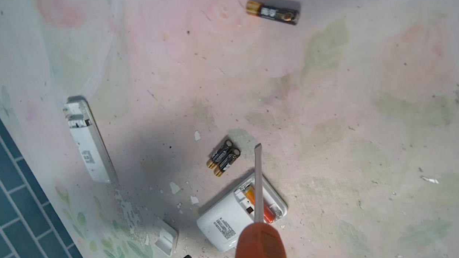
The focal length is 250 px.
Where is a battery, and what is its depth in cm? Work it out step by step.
Pixel: (283, 15)
Edge pixels: (246, 6), (298, 18)
Size in pixels = √((298 - 246)² + (18 - 6)²) = 53 px
True size ≈ 4.4 cm
Distance from the camera = focal length · true size / size in pixels = 250 · 4.4 / 53 = 20.8 cm
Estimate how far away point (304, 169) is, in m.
0.242
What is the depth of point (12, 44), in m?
0.425
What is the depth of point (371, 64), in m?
0.184
